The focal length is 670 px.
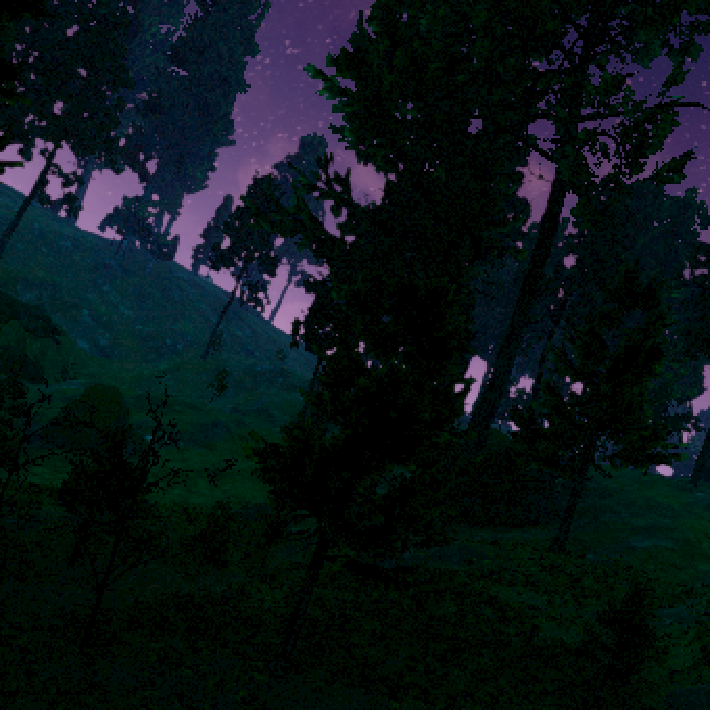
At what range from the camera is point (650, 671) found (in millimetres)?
23604

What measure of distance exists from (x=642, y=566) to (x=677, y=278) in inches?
1825

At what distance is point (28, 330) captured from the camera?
67348 mm

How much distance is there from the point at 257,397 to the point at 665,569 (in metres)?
49.6

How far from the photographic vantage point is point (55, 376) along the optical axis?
64363 mm

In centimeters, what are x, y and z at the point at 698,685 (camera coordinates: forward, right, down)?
(2079, 1072, 1044)

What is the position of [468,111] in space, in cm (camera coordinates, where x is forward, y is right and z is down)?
(4986, 795, -1718)

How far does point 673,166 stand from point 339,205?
32295 mm

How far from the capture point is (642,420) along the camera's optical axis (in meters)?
33.7

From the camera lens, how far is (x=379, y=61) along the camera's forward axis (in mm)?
55536

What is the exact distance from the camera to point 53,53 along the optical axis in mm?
74431

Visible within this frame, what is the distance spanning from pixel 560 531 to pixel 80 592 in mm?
24815

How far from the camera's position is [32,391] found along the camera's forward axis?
176ft

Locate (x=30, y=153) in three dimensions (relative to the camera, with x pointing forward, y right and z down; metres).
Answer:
(77.99, -38.01, -23.21)

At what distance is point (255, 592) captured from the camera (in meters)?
26.6

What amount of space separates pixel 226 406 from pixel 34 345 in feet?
67.7

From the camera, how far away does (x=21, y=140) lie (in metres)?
72.3
